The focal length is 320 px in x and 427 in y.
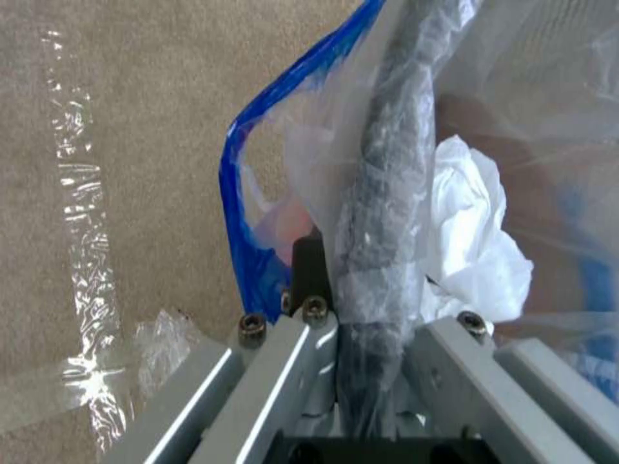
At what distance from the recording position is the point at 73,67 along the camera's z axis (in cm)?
37.8

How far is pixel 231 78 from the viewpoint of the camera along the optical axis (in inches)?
16.66

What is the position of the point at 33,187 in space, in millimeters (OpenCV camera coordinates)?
(-316, -38, 357)

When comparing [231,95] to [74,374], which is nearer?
[74,374]

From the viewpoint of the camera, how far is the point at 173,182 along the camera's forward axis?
0.396m

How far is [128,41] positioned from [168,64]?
0.052m

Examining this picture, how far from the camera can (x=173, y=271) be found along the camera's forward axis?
385mm

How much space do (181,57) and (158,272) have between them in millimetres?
211

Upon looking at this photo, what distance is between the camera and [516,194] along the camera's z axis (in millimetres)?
226

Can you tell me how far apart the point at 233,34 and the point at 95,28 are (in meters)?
0.169

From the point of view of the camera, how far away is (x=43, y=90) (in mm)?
367

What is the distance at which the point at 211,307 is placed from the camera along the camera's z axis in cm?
38.8

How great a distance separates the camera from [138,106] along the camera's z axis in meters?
0.394

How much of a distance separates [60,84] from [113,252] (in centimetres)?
16.5

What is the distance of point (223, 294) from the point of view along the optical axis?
393 millimetres

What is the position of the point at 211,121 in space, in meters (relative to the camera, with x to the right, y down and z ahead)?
(-0.128, -0.109, 0.412)

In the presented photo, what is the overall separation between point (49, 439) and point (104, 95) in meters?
0.299

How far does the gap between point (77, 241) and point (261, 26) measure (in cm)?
31.4

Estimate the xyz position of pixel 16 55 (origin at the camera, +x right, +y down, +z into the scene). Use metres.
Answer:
(-0.338, -0.153, 0.361)
